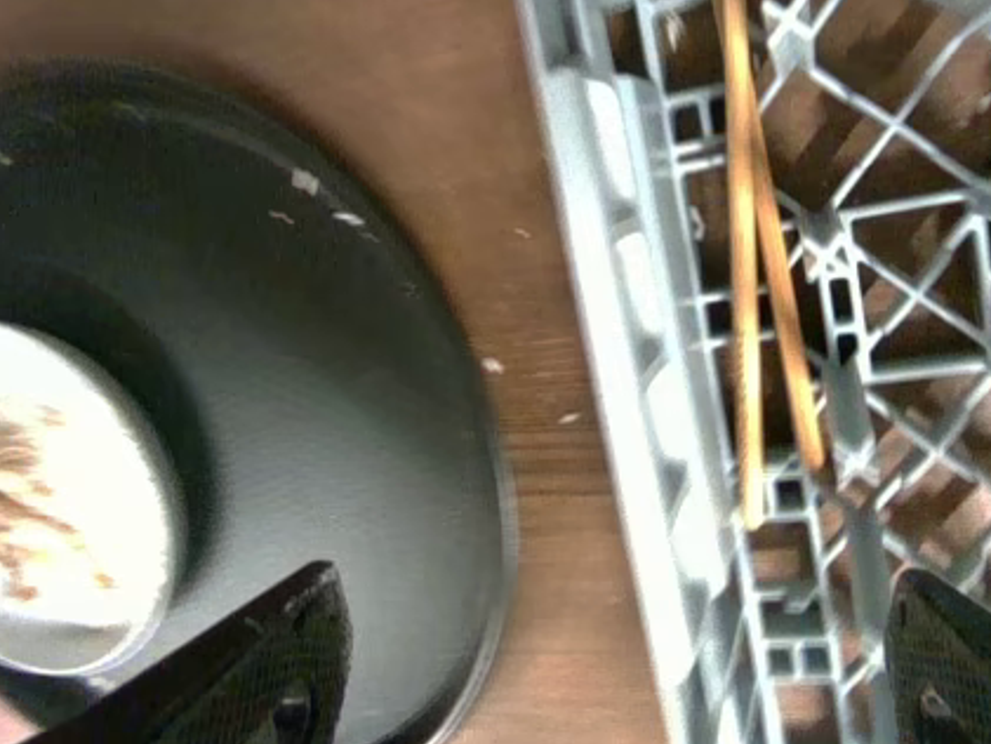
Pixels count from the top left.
<question>Please report the distance between the lens and the bowl @ [17, 500]. [cm]</question>
<answer>37.0</answer>
<question>What lateral offset do the fingertips have to make up to be aligned with the bowl @ [17, 500]? [cm] Positive means right.</question>
<answer>-28.9</answer>
